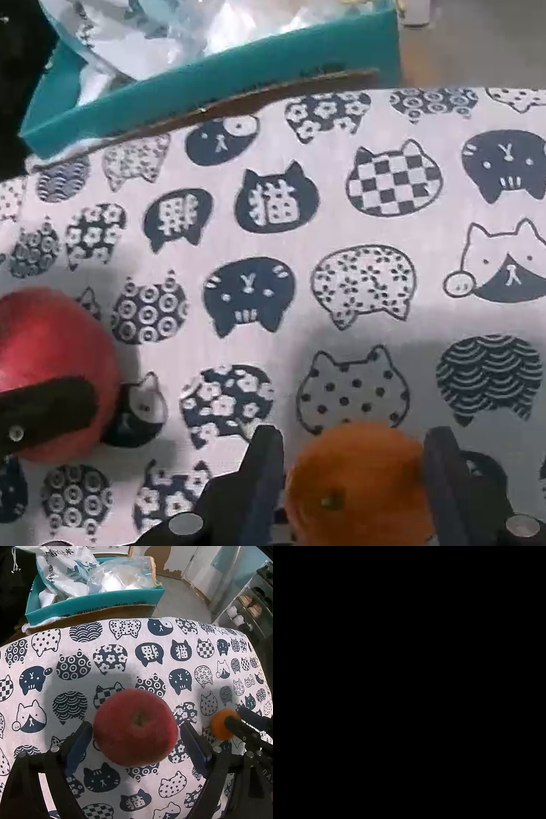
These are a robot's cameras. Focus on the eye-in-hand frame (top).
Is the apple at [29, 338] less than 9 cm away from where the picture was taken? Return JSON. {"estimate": false}
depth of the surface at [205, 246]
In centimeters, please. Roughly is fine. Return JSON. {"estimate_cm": 21}
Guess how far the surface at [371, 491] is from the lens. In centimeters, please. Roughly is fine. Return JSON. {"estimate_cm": 10}
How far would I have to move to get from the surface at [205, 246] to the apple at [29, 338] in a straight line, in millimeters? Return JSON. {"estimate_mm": 90}
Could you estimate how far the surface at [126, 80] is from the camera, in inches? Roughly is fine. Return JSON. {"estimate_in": 17}
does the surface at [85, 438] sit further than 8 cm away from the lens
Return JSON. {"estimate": true}
